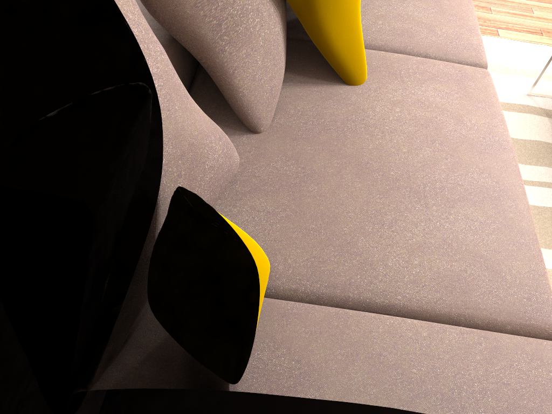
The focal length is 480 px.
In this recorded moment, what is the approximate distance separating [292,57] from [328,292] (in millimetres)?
851

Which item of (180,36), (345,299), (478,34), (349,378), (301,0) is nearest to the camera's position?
(349,378)

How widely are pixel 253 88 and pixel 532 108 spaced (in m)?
1.81

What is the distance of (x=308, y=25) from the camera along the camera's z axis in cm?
133

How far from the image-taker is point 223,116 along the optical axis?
1.35 metres

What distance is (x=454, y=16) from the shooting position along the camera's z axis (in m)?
1.82

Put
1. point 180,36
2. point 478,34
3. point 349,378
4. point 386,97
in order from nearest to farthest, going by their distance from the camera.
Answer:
1. point 349,378
2. point 180,36
3. point 386,97
4. point 478,34

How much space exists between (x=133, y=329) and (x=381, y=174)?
2.31 ft

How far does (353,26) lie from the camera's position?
4.59 feet

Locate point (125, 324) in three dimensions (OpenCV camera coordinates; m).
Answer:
(-0.28, 0.22, 0.89)

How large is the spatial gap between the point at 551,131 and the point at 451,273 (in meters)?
1.63

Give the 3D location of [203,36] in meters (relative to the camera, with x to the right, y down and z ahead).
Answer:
(-0.17, -0.40, 1.12)

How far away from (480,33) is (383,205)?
1.02m

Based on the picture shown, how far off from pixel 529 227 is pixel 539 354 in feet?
1.14

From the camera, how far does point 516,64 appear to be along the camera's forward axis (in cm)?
266

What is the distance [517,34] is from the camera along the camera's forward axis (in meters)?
2.89

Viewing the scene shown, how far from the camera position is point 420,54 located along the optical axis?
166 centimetres

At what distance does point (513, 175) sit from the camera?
1312mm

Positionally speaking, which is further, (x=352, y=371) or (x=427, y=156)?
(x=427, y=156)

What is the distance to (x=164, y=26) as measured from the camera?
1093 mm

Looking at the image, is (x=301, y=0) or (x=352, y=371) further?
(x=301, y=0)

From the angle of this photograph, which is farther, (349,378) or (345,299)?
(345,299)

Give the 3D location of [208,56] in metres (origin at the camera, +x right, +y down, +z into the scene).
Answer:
(-0.16, -0.37, 1.17)
